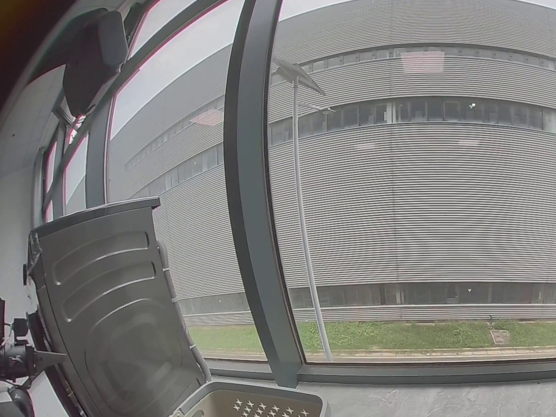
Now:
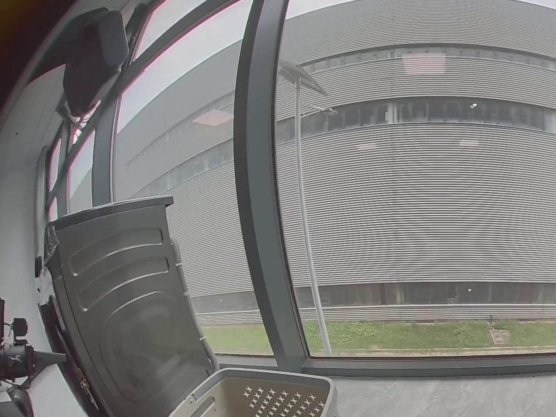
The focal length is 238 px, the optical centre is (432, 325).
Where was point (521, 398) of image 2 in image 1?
[525, 406]
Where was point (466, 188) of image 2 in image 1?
[468, 187]
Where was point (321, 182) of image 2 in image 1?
[316, 181]
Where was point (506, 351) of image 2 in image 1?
[507, 352]
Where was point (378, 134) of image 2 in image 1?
[376, 134]
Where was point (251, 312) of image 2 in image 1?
[248, 313]
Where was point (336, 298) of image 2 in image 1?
[335, 298]
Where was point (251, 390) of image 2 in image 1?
[242, 403]
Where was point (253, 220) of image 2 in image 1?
[244, 222]
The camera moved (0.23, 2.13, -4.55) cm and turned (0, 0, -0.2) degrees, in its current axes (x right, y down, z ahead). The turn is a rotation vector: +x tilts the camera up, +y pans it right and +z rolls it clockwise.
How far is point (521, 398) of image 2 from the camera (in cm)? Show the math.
In image 1: (525, 406)
Lens distortion: too large to triangulate
Depth by eye ≈ 90.4 cm
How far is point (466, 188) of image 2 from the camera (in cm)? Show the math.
In image 1: (468, 187)
Lens distortion: too large to triangulate
Depth by eye ≈ 79.2 cm
